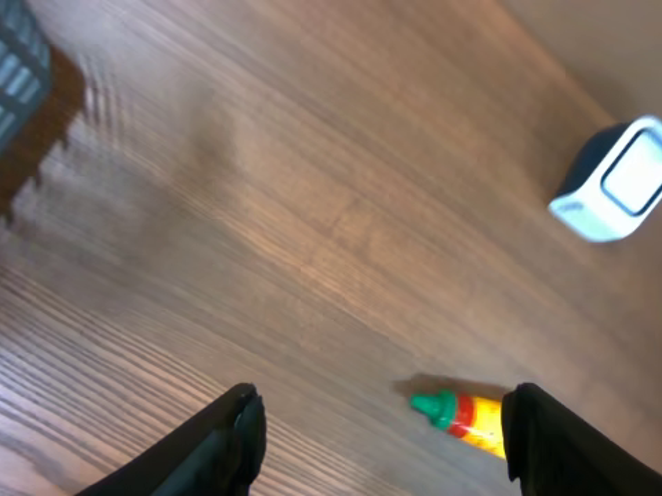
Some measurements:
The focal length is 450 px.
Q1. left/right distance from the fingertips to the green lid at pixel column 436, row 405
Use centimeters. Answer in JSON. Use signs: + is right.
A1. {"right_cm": 4.7}

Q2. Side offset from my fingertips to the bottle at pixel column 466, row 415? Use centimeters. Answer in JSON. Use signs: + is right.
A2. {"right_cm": 7.7}

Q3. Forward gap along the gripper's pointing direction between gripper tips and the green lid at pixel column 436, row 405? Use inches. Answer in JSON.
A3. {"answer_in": 10.6}

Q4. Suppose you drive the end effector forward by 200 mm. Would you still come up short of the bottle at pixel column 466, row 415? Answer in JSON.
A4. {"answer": true}

